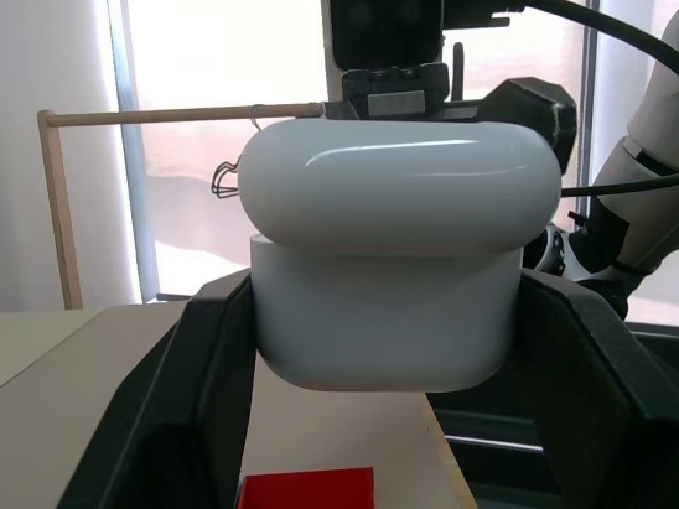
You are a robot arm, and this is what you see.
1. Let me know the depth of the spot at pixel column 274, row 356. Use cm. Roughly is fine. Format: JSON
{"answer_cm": 9}
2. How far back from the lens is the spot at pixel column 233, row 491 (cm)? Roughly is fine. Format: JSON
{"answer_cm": 7}
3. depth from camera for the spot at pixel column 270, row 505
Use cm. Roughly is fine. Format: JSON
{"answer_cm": 26}
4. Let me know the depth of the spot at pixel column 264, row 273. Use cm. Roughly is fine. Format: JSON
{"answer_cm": 9}
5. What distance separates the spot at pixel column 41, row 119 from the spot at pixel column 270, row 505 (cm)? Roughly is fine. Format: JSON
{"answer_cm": 91}
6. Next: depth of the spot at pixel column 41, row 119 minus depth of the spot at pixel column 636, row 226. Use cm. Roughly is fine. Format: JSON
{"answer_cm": 58}
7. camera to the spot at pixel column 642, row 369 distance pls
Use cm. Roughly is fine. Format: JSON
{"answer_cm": 6}
